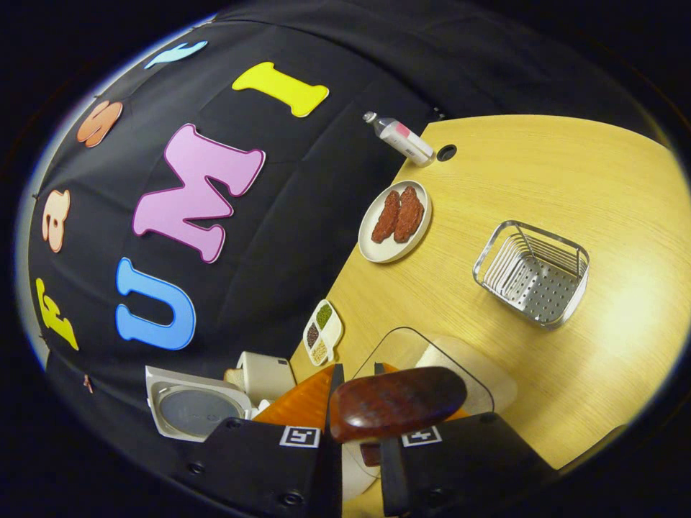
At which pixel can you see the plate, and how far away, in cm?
[380, 250], 48.9 cm

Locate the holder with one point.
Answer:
(532, 273)

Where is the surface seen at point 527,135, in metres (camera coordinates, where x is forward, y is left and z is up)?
(0.244, -0.306, 0.246)

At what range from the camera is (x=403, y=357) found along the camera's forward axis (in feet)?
1.068

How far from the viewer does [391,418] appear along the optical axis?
2.42 inches

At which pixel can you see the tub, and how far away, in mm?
(463, 363), 238 mm

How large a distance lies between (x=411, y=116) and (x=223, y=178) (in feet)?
2.181

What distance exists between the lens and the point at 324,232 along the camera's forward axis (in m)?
0.672

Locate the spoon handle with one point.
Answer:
(395,403)

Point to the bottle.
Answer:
(399, 137)

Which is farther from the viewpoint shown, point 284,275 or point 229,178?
point 284,275

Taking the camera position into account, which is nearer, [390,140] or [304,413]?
[304,413]

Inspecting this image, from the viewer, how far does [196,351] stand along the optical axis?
596mm

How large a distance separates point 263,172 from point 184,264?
1.205 feet

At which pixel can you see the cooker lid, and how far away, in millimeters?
[197,410], 295 millimeters

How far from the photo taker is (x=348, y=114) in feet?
1.912

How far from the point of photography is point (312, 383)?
0.115 meters

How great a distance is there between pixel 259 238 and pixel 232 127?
14.89 inches

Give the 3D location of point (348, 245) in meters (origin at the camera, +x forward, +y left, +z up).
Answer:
(0.711, -0.008, 0.047)

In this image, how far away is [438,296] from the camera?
1.068ft

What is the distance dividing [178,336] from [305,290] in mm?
472

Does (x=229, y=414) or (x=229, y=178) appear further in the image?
(x=229, y=178)

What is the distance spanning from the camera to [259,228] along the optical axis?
60.2 centimetres
